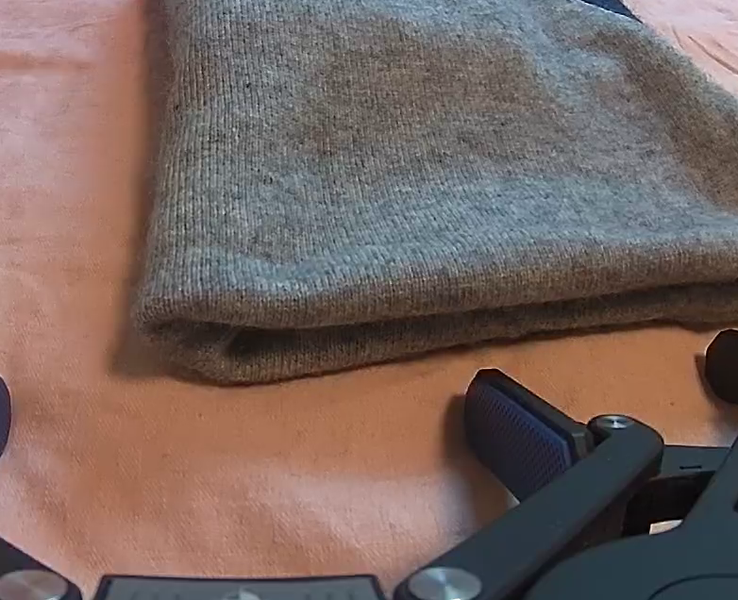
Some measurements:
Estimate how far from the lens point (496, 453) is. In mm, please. 135
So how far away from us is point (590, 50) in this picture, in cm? 23.5
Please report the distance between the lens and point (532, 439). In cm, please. 11.9
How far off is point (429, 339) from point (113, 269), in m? 0.079
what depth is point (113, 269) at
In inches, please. 6.6
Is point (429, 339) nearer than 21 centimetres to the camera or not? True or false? True
